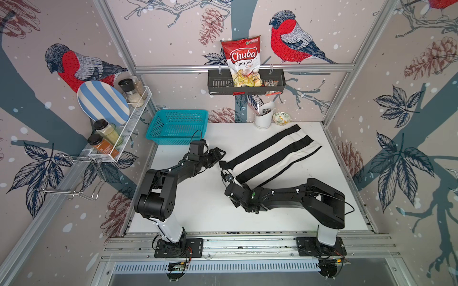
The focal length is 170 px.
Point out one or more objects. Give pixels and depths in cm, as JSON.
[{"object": "black white striped pillowcase", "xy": [252, 166], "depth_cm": 100.2}, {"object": "small floral ceramic bowl", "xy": [279, 118], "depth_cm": 126.0}, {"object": "clear glass spice shaker", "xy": [138, 86], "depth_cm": 86.5}, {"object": "teal plastic basket", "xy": [168, 127], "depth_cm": 123.3}, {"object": "red Chuba cassava chips bag", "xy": [243, 54], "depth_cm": 80.7}, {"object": "orange spice jar", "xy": [96, 140], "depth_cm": 59.9}]
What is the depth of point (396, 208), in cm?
74.0
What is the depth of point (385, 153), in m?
0.788
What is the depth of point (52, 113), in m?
0.561
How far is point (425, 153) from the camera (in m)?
0.625
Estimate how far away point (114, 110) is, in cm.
76.3
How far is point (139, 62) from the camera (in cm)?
93.6
